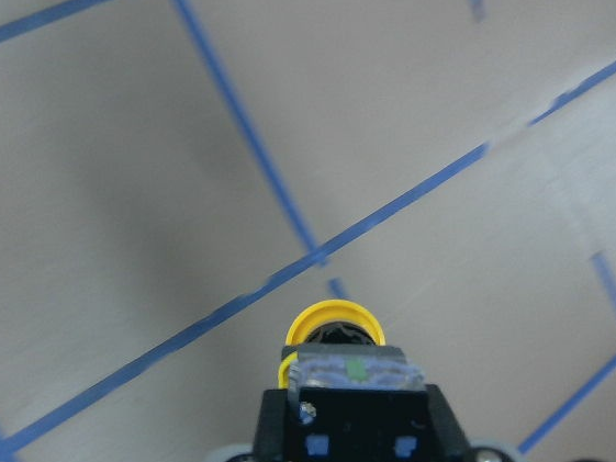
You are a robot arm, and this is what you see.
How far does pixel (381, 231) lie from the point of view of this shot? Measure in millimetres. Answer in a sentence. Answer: Pixel (381, 231) appears at a camera distance of 419mm.
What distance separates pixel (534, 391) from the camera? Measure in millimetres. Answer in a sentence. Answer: Looking through the camera, pixel (534, 391) is about 451mm away.
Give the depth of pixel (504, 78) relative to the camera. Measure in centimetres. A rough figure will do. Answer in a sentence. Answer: The estimated depth of pixel (504, 78) from the camera is 47cm.
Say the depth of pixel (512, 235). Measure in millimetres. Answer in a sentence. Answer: Pixel (512, 235) has a depth from the camera of 458mm.
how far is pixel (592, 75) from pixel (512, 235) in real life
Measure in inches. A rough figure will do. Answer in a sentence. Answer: The distance of pixel (512, 235) from pixel (592, 75) is about 8in.
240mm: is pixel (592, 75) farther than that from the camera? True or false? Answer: true
